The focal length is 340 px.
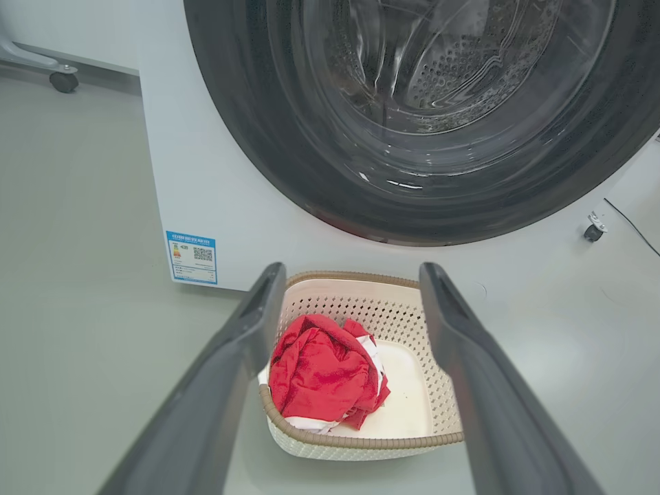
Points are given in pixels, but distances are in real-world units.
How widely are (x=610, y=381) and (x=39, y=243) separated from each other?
3.848ft

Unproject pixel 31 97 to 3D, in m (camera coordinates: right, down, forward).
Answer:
(-0.819, -0.413, 0.944)

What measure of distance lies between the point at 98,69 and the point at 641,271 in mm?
1865

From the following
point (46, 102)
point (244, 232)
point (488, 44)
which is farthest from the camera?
point (46, 102)

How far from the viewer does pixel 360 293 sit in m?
0.534

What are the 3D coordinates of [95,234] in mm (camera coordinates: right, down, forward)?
(-445, -24, 656)

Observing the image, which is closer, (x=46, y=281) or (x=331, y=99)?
(x=331, y=99)

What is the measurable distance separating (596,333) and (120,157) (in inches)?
48.78

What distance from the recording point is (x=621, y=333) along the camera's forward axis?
0.784 m

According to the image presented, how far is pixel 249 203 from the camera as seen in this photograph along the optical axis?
45.9 cm

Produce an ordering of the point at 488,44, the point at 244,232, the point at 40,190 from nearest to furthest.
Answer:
the point at 488,44 < the point at 244,232 < the point at 40,190

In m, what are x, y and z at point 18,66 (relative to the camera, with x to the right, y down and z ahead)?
(-0.923, -0.538, 1.013)

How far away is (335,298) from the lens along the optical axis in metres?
0.533

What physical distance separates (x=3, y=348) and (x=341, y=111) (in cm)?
56.6

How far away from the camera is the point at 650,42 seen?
0.295 metres

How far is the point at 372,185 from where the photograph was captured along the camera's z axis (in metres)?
0.413

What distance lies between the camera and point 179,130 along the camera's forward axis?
0.394 metres

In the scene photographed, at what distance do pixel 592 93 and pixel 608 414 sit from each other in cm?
62.7

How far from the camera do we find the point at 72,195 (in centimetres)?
71.7

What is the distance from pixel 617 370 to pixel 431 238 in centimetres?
63.7

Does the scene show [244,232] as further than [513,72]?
Yes

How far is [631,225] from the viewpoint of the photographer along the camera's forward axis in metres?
1.253
